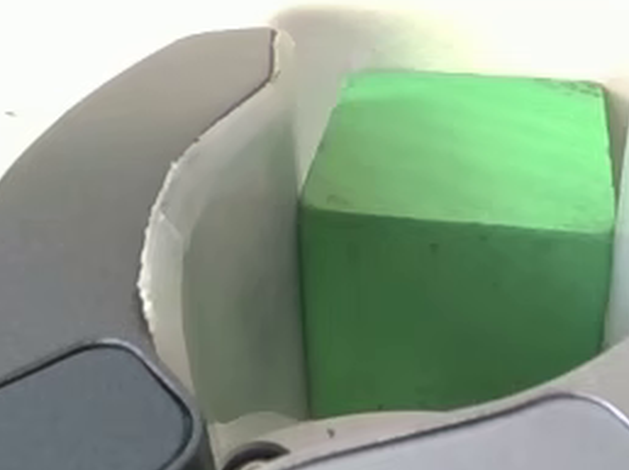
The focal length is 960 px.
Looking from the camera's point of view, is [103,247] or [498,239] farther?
[498,239]

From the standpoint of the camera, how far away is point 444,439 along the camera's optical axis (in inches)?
2.45

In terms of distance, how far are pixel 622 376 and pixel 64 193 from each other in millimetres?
52

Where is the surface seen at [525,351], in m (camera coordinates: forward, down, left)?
(0.119, 0.014, -0.026)

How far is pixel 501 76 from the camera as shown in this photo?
0.14m

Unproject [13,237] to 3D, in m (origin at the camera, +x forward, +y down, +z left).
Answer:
(0.085, 0.000, 0.027)

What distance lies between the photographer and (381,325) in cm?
12.0

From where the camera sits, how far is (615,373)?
0.214 ft

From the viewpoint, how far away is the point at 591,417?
0.205 feet

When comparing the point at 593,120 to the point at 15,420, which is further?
the point at 593,120

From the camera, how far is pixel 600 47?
5.63 inches

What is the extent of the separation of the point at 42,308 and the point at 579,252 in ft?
0.20

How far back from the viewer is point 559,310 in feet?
0.38

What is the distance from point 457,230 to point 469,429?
0.171ft

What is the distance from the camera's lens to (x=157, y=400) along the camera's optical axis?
0.07m
